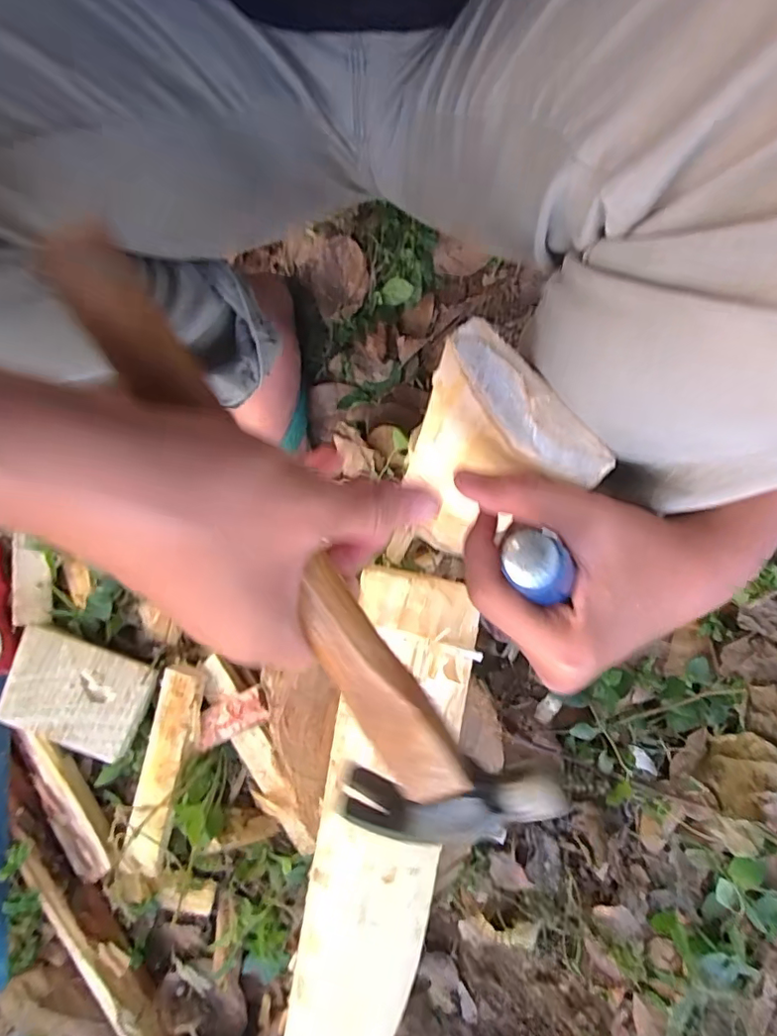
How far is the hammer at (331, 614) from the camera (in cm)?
21.6
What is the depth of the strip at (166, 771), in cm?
54.7
